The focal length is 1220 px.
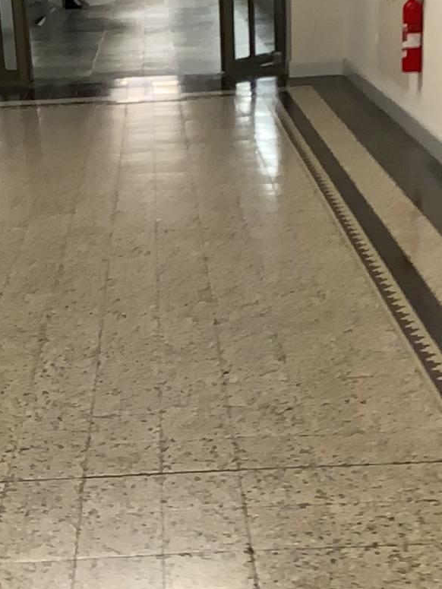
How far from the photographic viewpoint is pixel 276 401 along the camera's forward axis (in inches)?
140

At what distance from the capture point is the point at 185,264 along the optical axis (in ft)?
15.9

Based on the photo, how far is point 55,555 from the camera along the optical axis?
108 inches

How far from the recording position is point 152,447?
10.8 feet

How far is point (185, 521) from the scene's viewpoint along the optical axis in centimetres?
289

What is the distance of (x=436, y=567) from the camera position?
2670mm

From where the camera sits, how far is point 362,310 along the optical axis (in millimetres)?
4295

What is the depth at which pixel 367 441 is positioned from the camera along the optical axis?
3.29 metres
